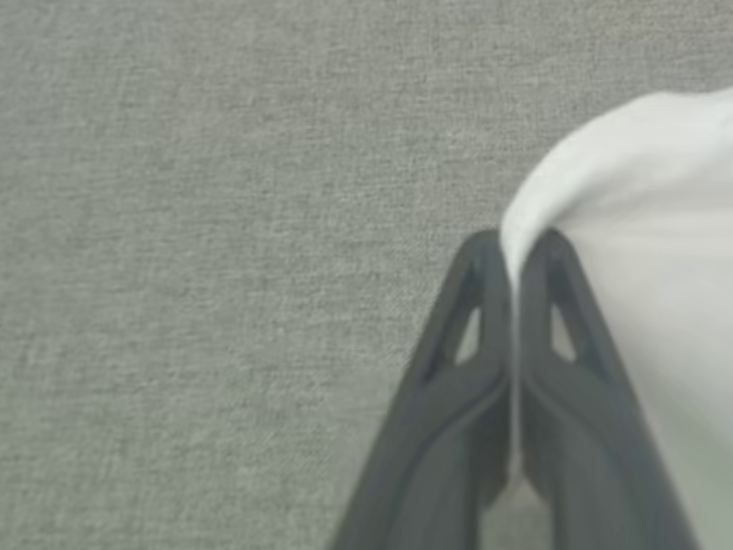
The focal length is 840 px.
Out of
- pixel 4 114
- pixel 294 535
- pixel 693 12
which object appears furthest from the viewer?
pixel 4 114

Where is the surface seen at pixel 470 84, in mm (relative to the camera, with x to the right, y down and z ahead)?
(26, -49, 209)

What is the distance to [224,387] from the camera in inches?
7.35

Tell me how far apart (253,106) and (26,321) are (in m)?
0.073

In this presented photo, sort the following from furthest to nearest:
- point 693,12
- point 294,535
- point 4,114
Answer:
1. point 4,114
2. point 693,12
3. point 294,535

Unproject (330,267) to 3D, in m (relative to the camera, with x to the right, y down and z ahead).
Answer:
(-0.007, -0.002, 0.193)

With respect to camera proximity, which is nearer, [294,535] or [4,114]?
[294,535]

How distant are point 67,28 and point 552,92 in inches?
5.67

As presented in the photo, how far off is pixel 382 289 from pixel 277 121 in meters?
0.058

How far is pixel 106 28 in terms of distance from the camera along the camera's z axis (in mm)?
251

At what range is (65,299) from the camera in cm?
20.8

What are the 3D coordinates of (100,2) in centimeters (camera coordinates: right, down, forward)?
(-7.7, -8.0, 25.8)

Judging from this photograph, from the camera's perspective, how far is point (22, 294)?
212mm

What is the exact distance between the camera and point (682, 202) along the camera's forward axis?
13.8 cm

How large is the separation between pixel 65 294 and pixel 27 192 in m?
0.035

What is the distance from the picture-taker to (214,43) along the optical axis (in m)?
0.237

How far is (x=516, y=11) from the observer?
218mm

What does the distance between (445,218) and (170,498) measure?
3.15 inches

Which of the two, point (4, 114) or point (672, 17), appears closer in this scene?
point (672, 17)

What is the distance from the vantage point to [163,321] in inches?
7.78

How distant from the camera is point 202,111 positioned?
22.5 cm

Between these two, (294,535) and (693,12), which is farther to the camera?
(693,12)

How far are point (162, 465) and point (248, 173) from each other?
7.0cm
